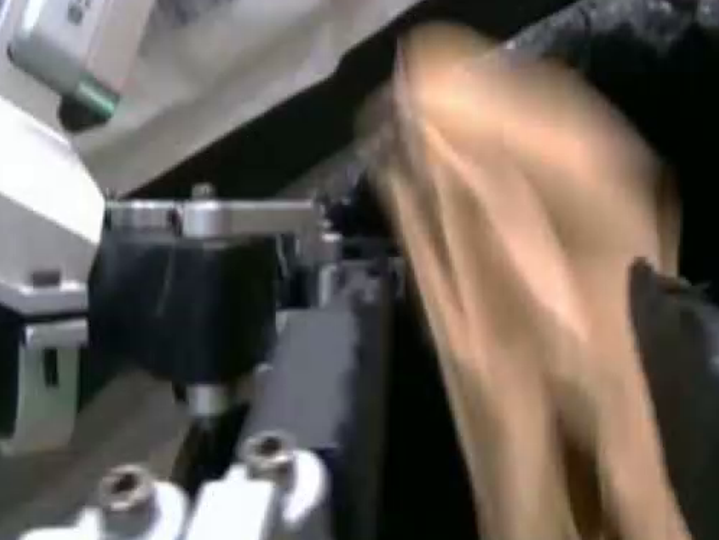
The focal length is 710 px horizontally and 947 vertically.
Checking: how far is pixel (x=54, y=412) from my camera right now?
180 mm
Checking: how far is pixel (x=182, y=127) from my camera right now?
634 mm
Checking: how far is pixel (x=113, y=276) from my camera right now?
180 mm
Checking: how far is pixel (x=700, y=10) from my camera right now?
210 mm
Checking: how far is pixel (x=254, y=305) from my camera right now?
186 mm
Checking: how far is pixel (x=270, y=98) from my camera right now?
678 mm
